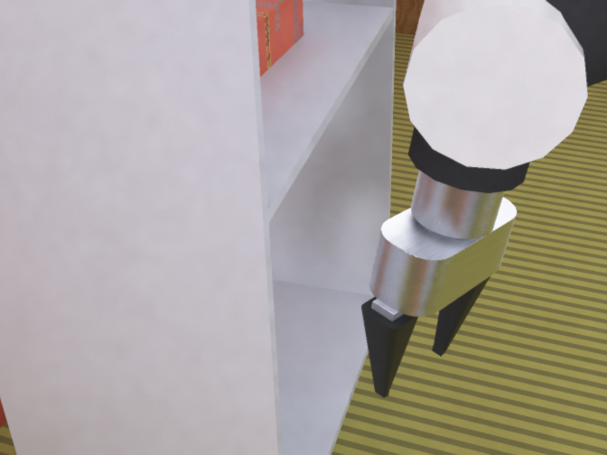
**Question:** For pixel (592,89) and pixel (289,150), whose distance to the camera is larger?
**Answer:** Pixel (592,89) sits farther back.

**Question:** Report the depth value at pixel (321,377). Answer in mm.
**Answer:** The depth is 769 mm.

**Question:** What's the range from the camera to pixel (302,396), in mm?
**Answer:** Looks like 751 mm.

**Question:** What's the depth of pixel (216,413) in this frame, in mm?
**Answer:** Around 543 mm.

